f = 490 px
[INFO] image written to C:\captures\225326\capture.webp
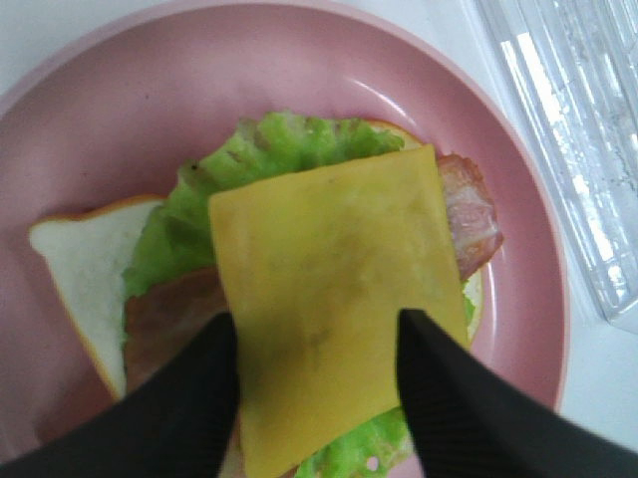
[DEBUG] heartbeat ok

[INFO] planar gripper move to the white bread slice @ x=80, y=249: left 62 millimeters and up 18 millimeters
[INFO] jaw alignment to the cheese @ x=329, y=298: right 4 millimeters and up 6 millimeters
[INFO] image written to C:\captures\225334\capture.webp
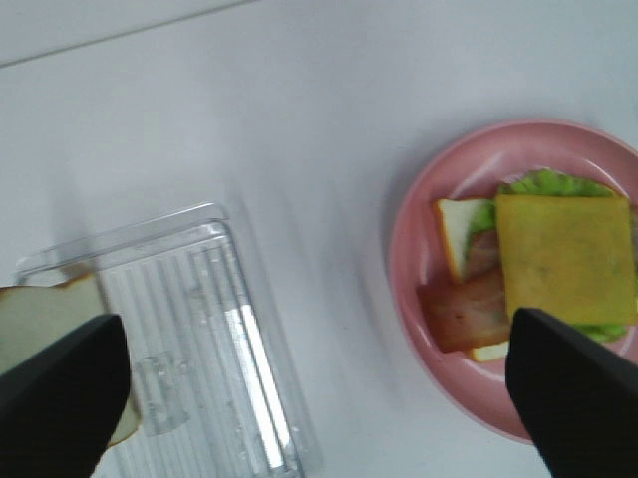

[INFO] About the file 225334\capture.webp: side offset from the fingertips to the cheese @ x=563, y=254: right 155 millimeters
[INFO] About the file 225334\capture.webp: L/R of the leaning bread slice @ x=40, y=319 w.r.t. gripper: left
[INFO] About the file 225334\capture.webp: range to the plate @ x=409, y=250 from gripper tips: 226 millimeters
